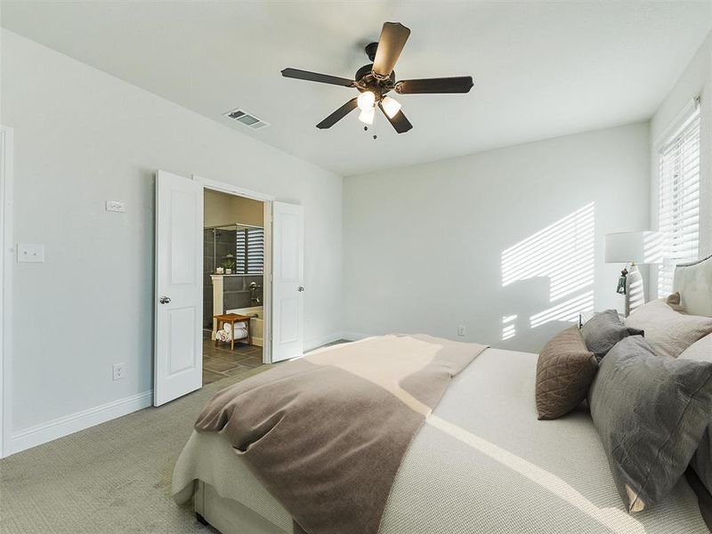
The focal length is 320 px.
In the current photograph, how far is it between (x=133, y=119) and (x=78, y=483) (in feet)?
8.94

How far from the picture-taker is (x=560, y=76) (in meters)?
2.61

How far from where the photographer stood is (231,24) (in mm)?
2086

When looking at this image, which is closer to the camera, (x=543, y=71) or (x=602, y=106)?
(x=543, y=71)

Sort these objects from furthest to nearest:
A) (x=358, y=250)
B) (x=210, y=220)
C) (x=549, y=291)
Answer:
1. (x=210, y=220)
2. (x=358, y=250)
3. (x=549, y=291)

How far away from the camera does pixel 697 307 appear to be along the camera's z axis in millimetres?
1604

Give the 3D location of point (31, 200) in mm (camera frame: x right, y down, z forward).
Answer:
(-2264, -463, 2260)

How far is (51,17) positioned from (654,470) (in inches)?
143

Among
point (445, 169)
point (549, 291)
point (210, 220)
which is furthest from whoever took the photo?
point (210, 220)

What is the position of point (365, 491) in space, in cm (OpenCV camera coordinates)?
(3, 70, 101)

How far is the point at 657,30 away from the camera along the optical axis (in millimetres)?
2094

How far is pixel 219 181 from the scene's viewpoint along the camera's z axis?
3523 millimetres

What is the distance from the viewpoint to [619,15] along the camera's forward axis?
197 cm

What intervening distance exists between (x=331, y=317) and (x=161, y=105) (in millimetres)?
3551

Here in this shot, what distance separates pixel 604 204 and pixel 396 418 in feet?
12.3

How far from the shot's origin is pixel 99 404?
8.48 feet

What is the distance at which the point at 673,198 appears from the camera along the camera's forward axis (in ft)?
9.42

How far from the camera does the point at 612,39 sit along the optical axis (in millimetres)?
2176

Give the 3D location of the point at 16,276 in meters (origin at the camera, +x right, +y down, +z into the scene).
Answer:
(-2.30, 0.06, 2.19)

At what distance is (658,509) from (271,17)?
2797 mm

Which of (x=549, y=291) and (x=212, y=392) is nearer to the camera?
(x=212, y=392)

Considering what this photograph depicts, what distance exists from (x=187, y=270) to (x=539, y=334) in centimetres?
399

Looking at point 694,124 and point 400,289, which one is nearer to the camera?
point 694,124
